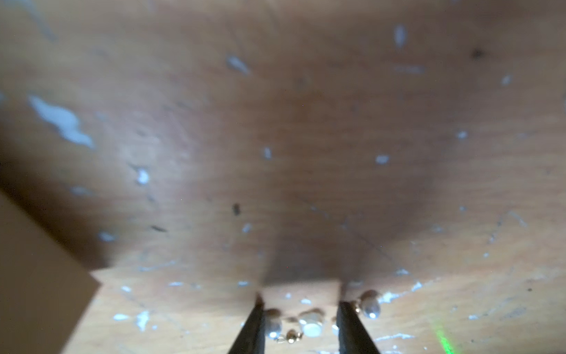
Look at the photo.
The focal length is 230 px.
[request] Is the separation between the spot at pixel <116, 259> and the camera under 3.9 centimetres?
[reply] Nope
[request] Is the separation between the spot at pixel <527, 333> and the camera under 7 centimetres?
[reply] Nope
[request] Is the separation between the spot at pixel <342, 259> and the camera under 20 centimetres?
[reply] Yep
